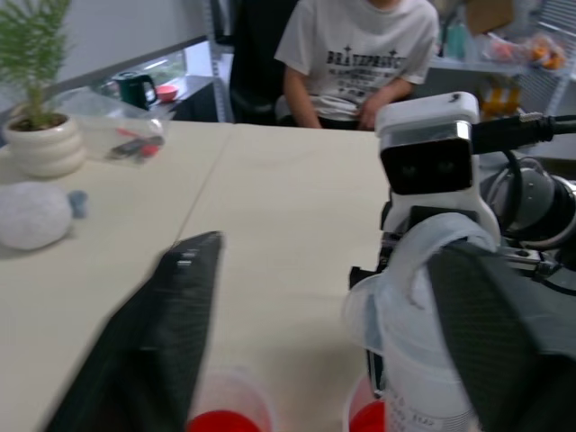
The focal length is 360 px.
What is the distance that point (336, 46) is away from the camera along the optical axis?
41.23 inches

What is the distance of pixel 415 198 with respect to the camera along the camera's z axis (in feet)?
0.61

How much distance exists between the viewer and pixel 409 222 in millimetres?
192

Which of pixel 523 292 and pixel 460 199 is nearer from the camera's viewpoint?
pixel 523 292

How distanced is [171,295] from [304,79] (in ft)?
3.73

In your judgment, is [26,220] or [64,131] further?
[64,131]

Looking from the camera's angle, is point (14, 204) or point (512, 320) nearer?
point (512, 320)

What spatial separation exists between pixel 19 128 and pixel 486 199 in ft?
1.91

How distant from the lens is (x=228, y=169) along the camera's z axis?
574 millimetres

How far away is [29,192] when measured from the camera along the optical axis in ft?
1.27

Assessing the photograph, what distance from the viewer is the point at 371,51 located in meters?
1.06

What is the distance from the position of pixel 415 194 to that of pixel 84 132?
1.878 ft

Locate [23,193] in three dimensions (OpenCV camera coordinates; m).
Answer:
(-0.286, -0.026, 0.383)

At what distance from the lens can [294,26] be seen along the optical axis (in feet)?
3.40

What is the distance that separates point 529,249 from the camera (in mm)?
312

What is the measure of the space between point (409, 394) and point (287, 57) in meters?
1.09

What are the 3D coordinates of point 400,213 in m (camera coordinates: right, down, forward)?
(0.062, -0.002, 0.197)
